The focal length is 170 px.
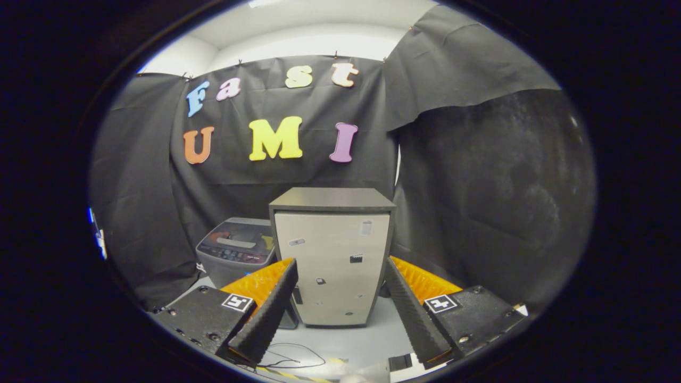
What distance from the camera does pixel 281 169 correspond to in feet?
3.460

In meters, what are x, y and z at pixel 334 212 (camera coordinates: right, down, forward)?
(-0.031, 0.066, 0.508)

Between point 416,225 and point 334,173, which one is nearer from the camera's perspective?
point 416,225

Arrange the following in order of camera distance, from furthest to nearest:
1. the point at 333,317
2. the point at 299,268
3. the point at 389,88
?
the point at 389,88
the point at 333,317
the point at 299,268

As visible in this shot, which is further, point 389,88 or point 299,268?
point 389,88

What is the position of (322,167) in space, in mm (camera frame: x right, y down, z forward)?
(-148, -190, 1105)

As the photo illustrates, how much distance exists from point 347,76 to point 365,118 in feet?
1.360

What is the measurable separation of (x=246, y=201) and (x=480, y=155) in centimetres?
134.2

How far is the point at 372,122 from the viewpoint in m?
1.060

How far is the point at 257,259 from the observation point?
537 millimetres

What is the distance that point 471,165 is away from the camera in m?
0.516

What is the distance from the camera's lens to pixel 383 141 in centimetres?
106.1

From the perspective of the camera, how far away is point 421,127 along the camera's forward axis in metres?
0.783

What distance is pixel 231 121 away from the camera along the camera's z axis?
0.891 metres

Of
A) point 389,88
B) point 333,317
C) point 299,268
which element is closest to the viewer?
point 299,268

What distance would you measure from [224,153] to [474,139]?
1.408 m

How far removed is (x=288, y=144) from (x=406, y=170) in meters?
0.772

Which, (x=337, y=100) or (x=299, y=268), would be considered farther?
(x=337, y=100)

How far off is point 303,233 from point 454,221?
63.1cm

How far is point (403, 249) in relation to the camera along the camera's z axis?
106.1 cm

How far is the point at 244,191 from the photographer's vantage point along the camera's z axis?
3.403 ft

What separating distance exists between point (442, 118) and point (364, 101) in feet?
2.027

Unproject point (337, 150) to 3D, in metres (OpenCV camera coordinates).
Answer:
(-0.054, -0.321, 1.089)
